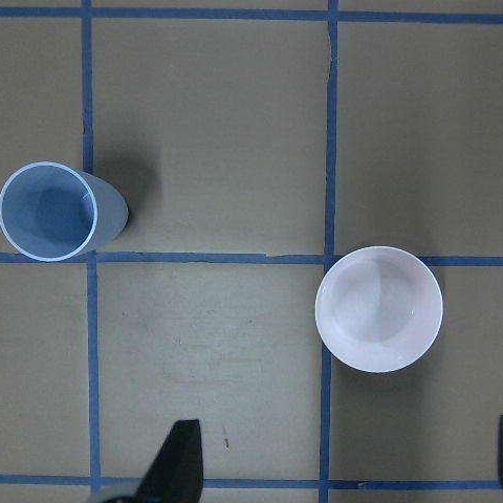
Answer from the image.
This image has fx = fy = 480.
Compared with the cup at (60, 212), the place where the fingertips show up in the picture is lower.
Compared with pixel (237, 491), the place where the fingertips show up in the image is higher.
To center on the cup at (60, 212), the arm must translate left.
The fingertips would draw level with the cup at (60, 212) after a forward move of 12 in.
